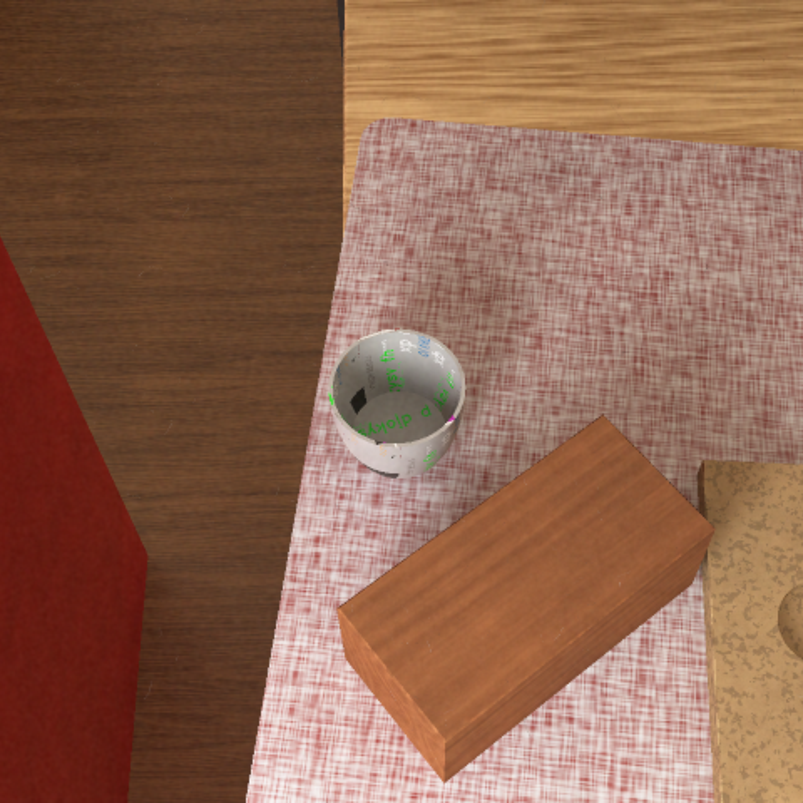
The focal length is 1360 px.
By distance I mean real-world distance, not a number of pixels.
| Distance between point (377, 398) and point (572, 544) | 0.14 m |
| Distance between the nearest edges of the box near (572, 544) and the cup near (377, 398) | 0.04 m |
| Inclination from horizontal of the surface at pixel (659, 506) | 0° |
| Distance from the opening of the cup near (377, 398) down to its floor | 0.04 m |
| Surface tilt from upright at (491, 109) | 90° |
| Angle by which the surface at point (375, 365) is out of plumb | 9° |
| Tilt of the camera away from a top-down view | 30° |
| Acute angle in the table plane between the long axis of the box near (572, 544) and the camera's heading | 54° |
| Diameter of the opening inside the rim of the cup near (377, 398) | 0.06 m |
